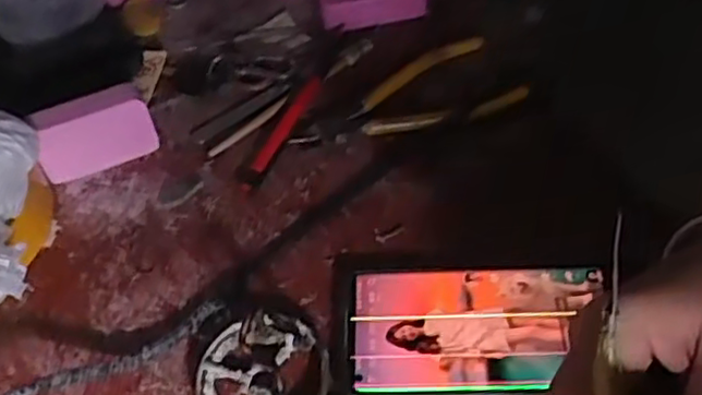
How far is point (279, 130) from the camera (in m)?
0.485
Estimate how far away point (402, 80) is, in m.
0.500
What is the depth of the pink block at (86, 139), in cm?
46.6
